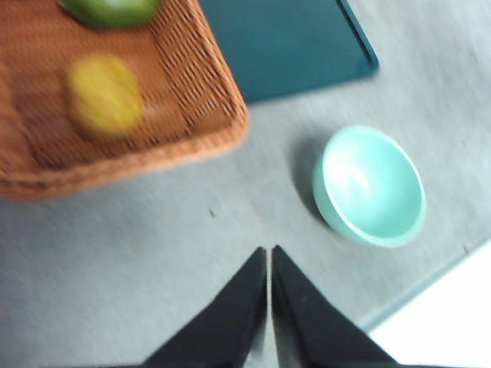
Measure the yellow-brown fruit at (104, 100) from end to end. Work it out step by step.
Actual span ≈ 6.5 cm
Opposite edges: (90, 55), (116, 139)
Span in the image = √((116 - 90)² + (139 - 55)²) = 88 px
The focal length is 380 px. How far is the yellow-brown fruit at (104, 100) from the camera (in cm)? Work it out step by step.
Depth = focal length × actual span / span in the image = 380 × 6.5 / 88 = 28.1 cm
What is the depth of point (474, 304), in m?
0.44
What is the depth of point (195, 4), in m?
0.35
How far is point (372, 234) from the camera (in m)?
0.38
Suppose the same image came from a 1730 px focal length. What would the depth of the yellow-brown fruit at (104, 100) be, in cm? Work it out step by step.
Depth = focal length × actual span / span in the image = 1730 × 6.5 / 88 = 127.8 cm
